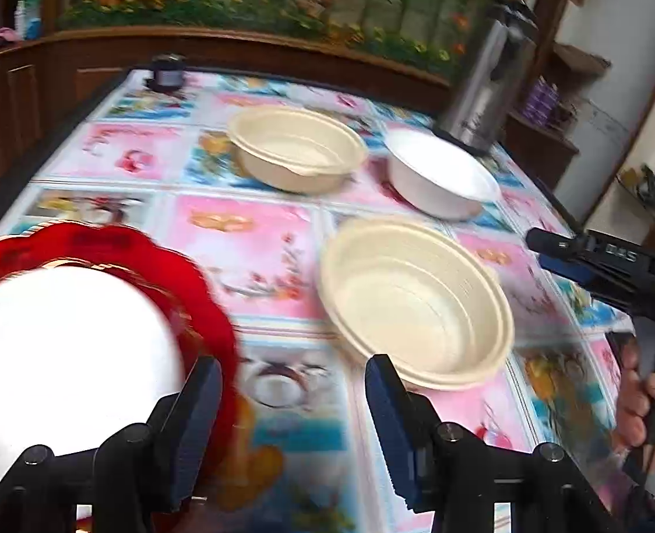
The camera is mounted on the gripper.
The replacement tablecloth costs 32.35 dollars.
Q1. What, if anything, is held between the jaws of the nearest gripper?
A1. Nothing.

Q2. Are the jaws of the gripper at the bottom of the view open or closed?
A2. They are open.

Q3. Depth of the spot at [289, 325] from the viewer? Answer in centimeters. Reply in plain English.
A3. Close to 24.2cm.

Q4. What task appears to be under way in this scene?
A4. Dishes on a table appear to be in the process of being handled or arranged.

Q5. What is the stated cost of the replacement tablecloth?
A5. 32.35 dollars

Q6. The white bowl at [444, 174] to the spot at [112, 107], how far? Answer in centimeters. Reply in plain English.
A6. Somewhere around 47.3cm.

